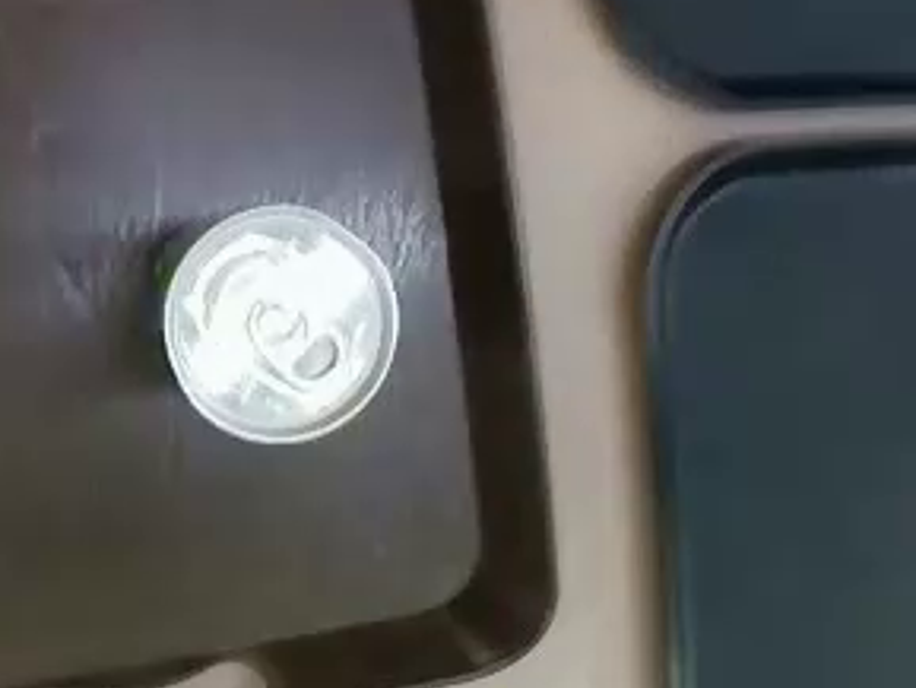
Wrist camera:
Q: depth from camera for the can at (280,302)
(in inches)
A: 9.7 inches
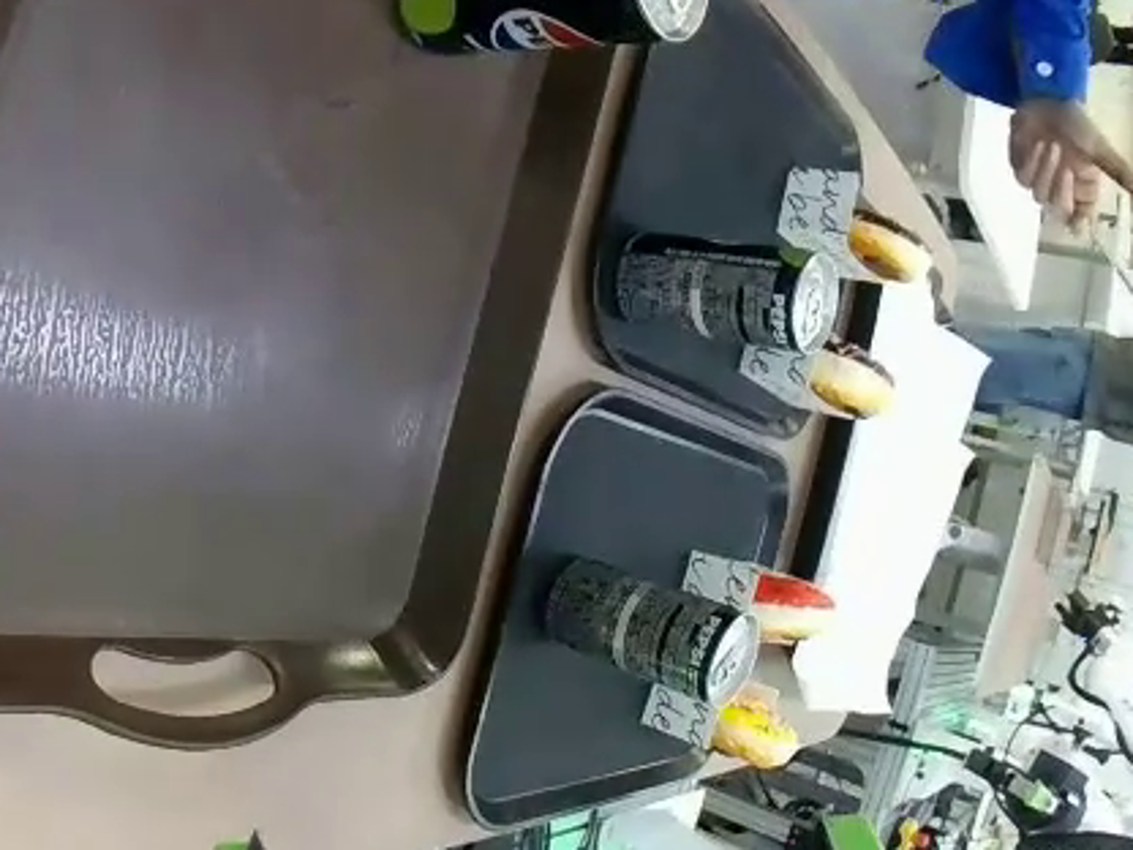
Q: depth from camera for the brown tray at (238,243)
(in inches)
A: 13.5 inches
